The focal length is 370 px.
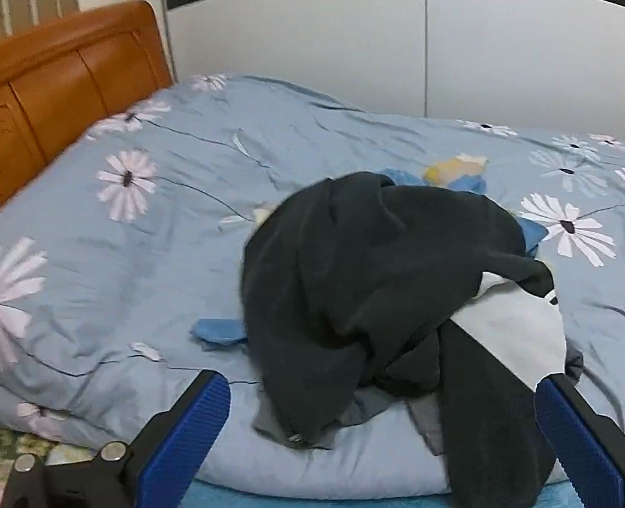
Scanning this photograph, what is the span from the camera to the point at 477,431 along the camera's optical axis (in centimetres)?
32.8

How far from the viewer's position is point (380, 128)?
1.016 m

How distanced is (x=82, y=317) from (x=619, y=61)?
76.56 inches

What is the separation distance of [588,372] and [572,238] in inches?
13.17

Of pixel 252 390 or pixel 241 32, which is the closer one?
pixel 252 390

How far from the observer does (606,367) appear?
14.74 inches

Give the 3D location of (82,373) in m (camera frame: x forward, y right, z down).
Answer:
(0.426, -0.332, 0.159)

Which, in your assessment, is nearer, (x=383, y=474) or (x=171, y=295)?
(x=383, y=474)

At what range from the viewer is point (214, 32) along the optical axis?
114.8cm

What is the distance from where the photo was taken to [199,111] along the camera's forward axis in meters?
0.897

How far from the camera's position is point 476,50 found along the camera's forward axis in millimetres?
1119

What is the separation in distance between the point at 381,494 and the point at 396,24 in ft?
4.411

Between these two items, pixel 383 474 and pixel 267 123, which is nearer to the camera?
pixel 383 474

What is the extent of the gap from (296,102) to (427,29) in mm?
554

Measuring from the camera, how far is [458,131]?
1014 mm

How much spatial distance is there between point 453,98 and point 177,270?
1158 millimetres

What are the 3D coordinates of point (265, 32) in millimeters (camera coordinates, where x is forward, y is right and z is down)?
(1145, -201, -787)

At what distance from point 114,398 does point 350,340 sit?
1.033 ft

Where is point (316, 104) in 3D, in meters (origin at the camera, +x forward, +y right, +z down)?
(1.221, -0.001, -0.521)

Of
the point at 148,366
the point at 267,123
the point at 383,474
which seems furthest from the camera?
the point at 267,123

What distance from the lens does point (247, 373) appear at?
1.476 ft

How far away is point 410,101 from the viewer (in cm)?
127.0

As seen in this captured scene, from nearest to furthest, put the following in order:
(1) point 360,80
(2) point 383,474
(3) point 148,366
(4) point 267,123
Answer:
(2) point 383,474 → (3) point 148,366 → (4) point 267,123 → (1) point 360,80
